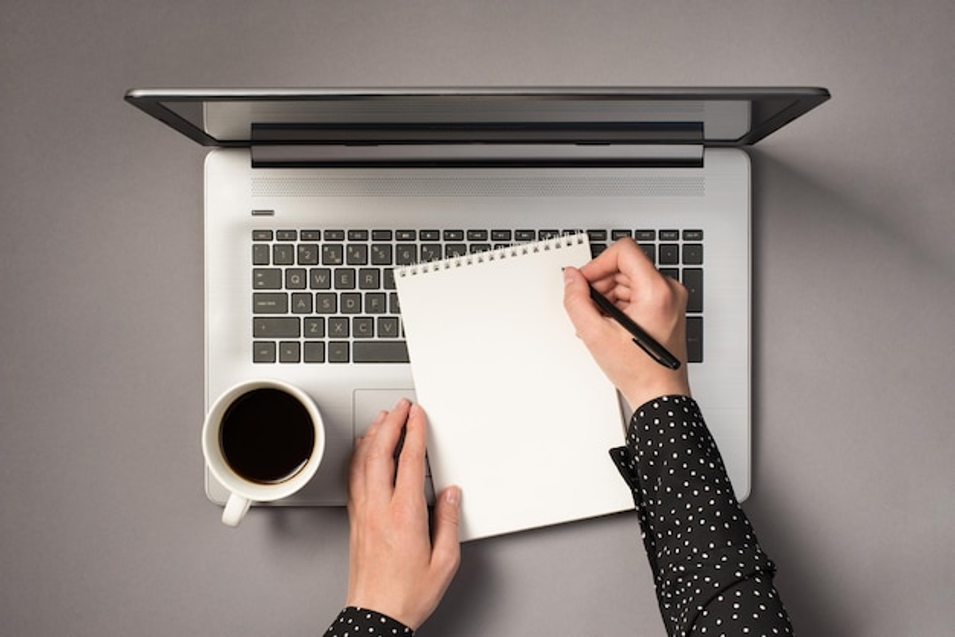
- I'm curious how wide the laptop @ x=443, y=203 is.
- It measures about 396 millimeters.
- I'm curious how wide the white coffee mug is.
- It measures about 87 millimeters.
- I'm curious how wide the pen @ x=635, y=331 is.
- It measures about 11 millimeters.
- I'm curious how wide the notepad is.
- It measures about 126 millimeters.
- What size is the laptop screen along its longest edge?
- close to 477 millimeters
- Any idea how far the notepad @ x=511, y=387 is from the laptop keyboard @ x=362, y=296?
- My estimate is 127 millimeters.
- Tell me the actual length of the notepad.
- That's around 200 millimeters.
